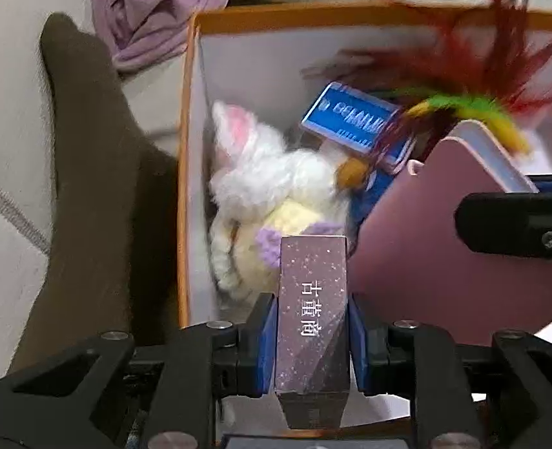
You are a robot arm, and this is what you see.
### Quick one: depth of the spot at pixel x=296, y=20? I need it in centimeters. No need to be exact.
25

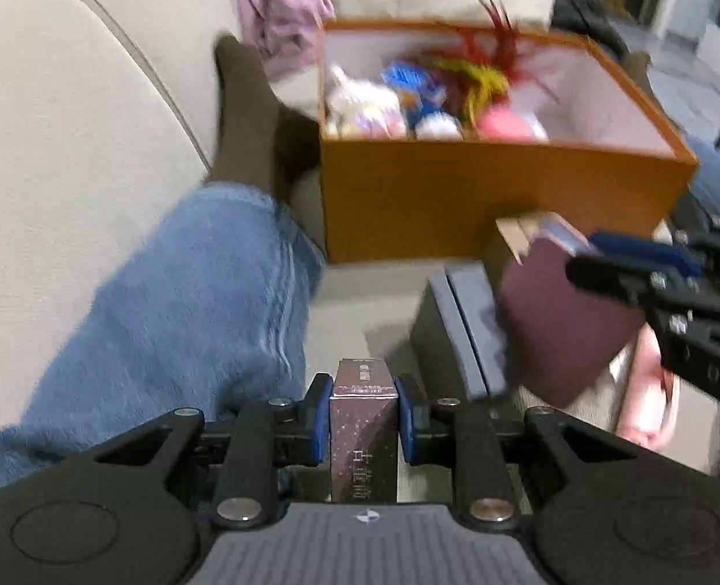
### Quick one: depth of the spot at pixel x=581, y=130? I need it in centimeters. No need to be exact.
42

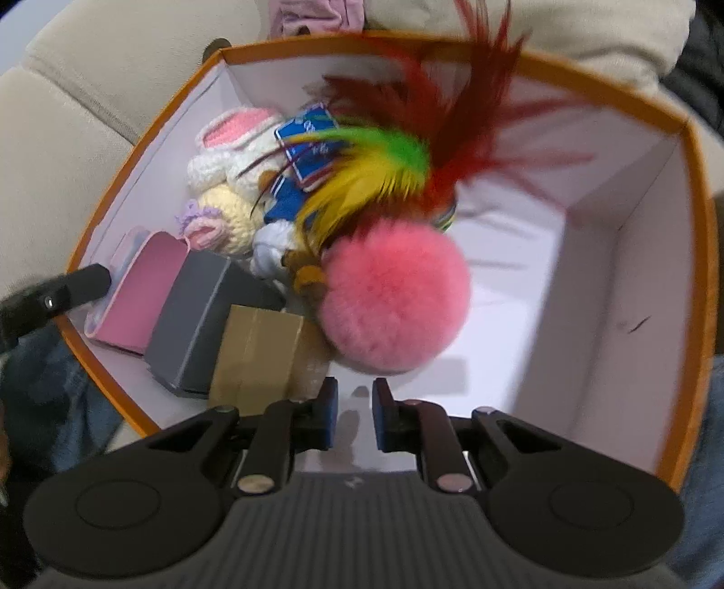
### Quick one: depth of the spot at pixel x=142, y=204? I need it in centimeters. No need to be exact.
18

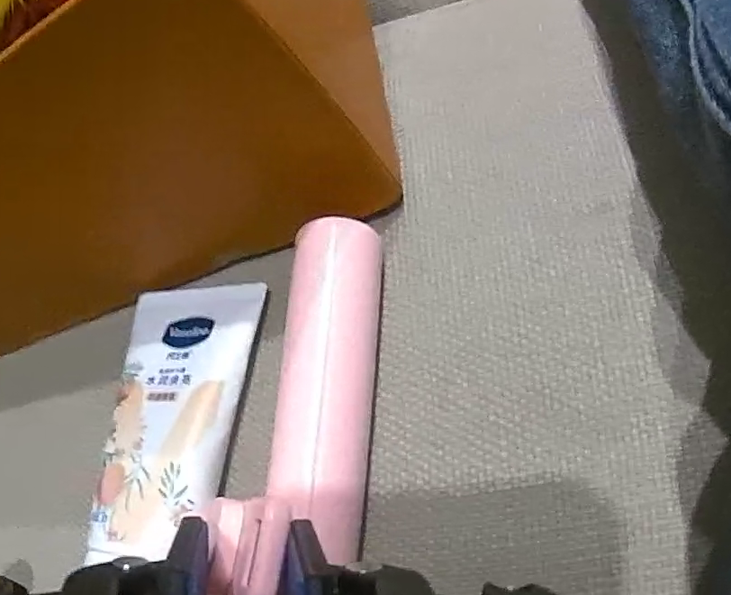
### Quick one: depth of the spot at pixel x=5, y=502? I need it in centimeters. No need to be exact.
25

